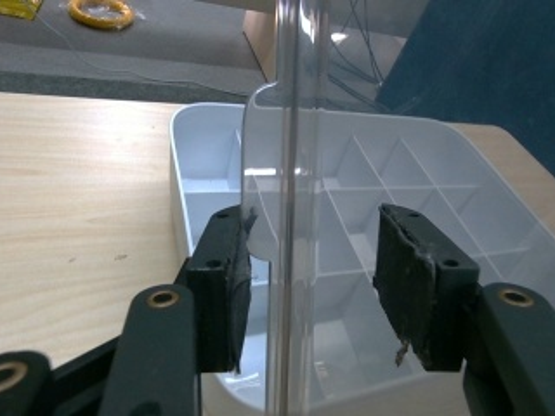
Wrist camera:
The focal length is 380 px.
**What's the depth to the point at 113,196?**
32.4 cm

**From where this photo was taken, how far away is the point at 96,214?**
30.8 cm

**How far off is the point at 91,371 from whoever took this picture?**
6.5 cm

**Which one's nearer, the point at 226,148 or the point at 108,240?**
The point at 108,240

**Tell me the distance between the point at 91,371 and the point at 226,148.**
29.1 cm

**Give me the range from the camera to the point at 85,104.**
39.2 cm

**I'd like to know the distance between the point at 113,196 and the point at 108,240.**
4.6 cm

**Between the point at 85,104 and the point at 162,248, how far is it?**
19.6 cm

